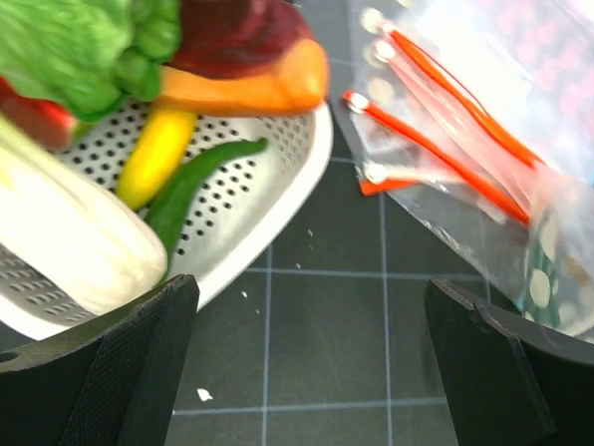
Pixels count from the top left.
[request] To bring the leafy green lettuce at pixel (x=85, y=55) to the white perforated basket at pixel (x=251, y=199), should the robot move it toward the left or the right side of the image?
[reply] right
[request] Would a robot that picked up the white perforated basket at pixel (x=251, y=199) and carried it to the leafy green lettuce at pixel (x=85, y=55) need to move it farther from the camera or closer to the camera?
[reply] closer
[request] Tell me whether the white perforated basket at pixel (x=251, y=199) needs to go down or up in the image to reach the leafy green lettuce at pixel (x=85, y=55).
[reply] up
